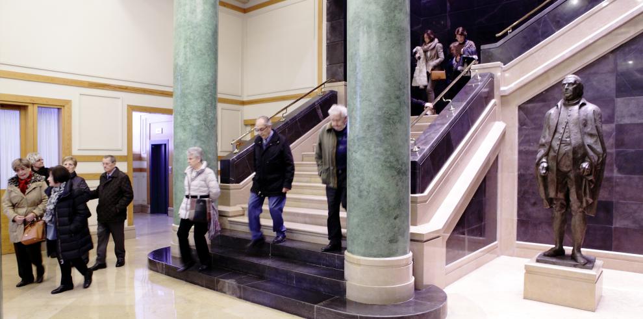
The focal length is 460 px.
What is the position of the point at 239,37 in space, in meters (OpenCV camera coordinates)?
(-1.97, -2.95, 11.19)

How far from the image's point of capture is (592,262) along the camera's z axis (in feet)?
15.5

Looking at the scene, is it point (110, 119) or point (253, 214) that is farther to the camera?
point (110, 119)

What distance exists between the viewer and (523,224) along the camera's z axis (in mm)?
6758

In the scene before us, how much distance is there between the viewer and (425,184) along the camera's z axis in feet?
16.7

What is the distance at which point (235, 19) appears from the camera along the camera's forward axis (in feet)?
36.2

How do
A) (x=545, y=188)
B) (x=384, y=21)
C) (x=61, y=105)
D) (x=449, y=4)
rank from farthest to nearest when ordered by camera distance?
(x=449, y=4), (x=61, y=105), (x=545, y=188), (x=384, y=21)

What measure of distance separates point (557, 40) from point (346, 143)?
3.70m

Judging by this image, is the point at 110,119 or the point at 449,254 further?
the point at 110,119

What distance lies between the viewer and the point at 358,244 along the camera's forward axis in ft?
14.3

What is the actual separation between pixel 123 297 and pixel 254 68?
7.11 metres

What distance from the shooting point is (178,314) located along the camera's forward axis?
4520 mm

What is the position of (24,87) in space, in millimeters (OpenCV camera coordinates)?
(-4735, -1149, 7379)

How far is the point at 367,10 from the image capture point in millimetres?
4199

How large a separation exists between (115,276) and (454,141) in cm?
461

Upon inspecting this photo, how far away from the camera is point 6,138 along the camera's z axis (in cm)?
734

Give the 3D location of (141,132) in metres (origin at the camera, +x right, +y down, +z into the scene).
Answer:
(-4.71, -0.71, 12.11)

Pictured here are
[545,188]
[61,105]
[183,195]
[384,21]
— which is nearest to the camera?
[384,21]

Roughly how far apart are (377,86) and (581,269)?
2773mm

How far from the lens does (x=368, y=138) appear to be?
4.25 m

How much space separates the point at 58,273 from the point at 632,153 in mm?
7532

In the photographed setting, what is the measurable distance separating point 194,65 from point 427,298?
4115mm

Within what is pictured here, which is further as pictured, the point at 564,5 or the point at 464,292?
the point at 564,5
